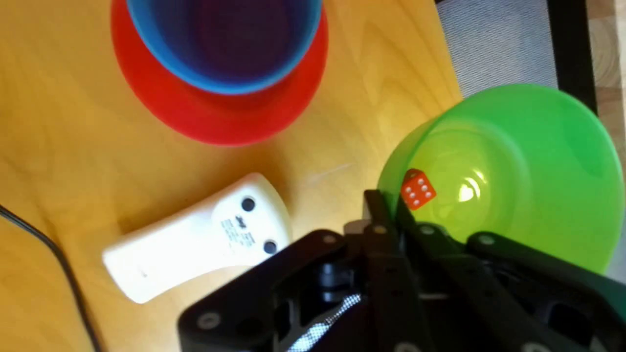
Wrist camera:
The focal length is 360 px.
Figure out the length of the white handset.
around 133mm

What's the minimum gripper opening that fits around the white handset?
around 49mm

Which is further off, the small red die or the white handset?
the white handset

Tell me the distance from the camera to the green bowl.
around 191mm

